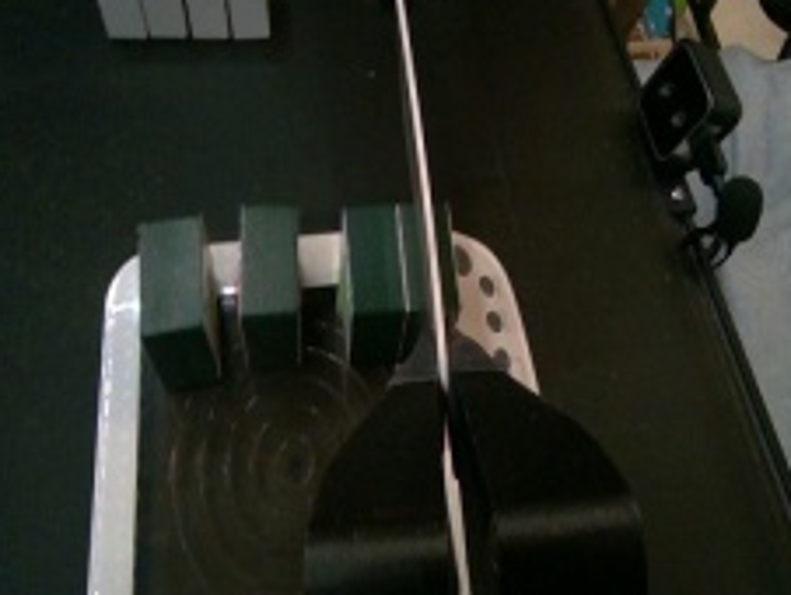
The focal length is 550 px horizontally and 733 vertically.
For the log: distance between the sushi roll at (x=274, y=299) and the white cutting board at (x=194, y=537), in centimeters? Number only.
7.1
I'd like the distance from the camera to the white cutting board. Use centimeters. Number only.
19.7
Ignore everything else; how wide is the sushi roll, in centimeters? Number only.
2.0
